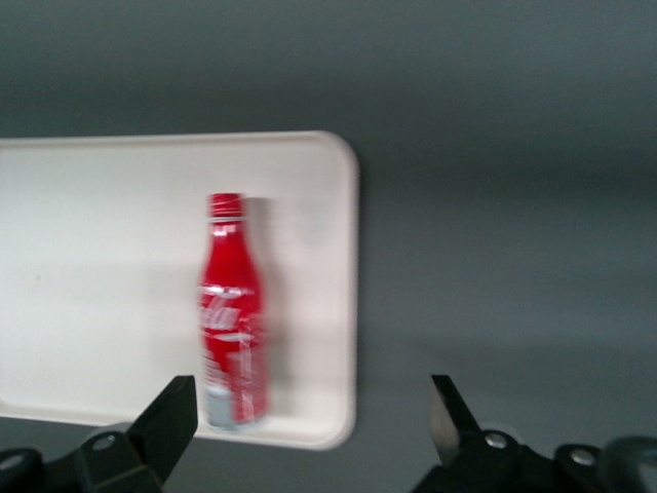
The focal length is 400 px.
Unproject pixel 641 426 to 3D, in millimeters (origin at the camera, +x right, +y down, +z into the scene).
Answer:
(241, 141, 307)

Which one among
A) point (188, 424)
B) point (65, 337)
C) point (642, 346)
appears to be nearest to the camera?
point (188, 424)

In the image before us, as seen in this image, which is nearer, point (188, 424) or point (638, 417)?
point (188, 424)

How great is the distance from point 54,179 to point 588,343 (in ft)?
1.594

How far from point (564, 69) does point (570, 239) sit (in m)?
0.131

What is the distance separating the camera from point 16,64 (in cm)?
36.5

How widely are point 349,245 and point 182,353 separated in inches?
7.19

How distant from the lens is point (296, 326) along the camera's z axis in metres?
0.342

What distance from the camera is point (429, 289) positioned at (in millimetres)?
325

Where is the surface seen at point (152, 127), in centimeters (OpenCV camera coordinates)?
(-16.1, -10.6, 34.9)

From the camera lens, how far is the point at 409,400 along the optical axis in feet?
1.093

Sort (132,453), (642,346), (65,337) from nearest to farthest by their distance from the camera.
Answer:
(132,453) < (642,346) < (65,337)

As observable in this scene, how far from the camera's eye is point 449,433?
0.110 metres

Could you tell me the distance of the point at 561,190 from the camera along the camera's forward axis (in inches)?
12.04

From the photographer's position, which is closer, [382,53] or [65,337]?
[382,53]

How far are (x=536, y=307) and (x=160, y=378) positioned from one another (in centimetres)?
33.4

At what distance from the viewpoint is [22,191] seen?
0.372 metres

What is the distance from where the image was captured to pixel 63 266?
0.371 m

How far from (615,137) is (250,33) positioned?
0.302 m

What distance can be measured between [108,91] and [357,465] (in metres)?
0.400

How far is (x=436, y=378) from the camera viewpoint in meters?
0.136

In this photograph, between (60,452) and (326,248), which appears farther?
(60,452)

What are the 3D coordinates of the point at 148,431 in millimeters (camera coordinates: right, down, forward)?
(-50, 50, 106)
